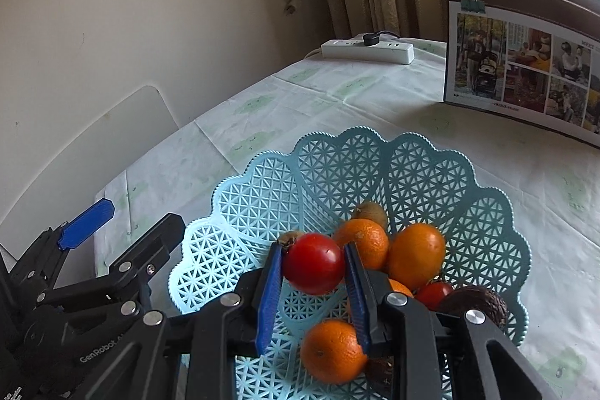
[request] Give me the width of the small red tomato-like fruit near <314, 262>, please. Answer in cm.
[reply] 2.8
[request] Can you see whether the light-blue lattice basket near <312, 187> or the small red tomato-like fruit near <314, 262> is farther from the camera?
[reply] light-blue lattice basket
